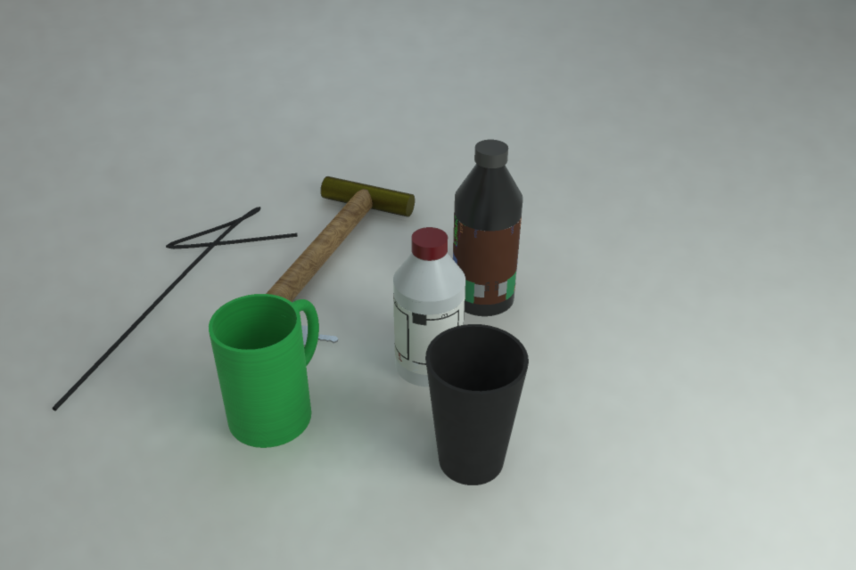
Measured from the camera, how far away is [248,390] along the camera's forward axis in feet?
2.106

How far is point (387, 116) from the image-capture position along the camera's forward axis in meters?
1.167

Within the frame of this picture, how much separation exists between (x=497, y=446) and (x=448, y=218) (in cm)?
38.9

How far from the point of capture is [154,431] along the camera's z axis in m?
0.696

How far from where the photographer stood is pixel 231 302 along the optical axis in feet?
2.179

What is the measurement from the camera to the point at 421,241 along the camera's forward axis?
67.2 centimetres

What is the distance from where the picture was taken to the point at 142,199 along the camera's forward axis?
0.988 meters

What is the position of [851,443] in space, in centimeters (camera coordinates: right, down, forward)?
(35.3, 13.2, 69.0)

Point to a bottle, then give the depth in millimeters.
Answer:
[488, 231], 756 millimeters

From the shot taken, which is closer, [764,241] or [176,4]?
[764,241]

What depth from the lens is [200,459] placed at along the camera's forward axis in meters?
0.672

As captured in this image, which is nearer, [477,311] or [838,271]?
[477,311]

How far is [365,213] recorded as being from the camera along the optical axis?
945 millimetres

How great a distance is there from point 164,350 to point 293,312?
0.186 m

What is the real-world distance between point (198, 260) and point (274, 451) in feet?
0.945

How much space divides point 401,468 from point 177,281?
34.0 centimetres

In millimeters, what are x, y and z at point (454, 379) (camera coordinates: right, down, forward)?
(21, 75, 654)
